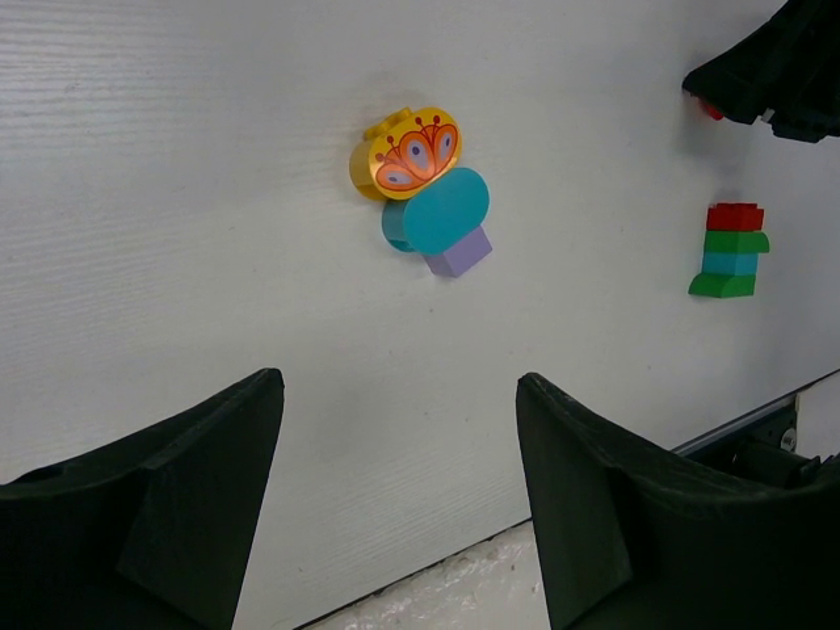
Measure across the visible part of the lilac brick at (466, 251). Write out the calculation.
Physical size ≈ 4.0 cm
Opposite edges: (432, 271), (488, 240)
Size in pixels = √((488 - 432)² + (271 - 240)²) = 64 px
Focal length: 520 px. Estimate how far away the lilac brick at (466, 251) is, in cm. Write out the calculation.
Depth = focal length · physical size / size in pixels = 520 · 4.0 / 64 = 32.5 cm
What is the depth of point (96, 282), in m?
0.256
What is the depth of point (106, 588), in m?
0.068
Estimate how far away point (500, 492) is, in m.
0.403
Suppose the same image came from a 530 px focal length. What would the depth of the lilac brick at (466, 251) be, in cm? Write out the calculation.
Depth = focal length · physical size / size in pixels = 530 · 4.0 / 64 = 33.1 cm
